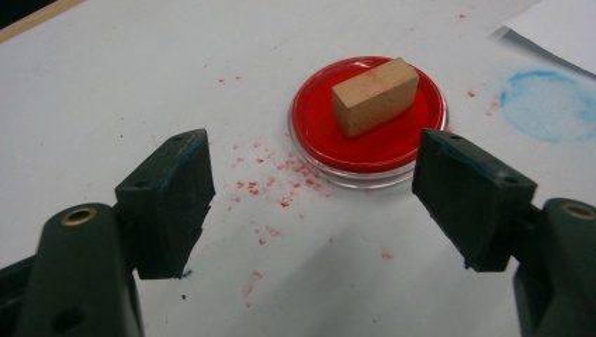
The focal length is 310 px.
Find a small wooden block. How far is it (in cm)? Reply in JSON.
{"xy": [376, 94], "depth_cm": 12.9}
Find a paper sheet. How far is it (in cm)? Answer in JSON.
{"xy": [555, 24], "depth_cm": 18.1}
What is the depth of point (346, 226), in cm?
13.9
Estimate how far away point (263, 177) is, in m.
0.160
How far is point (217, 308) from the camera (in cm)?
12.8
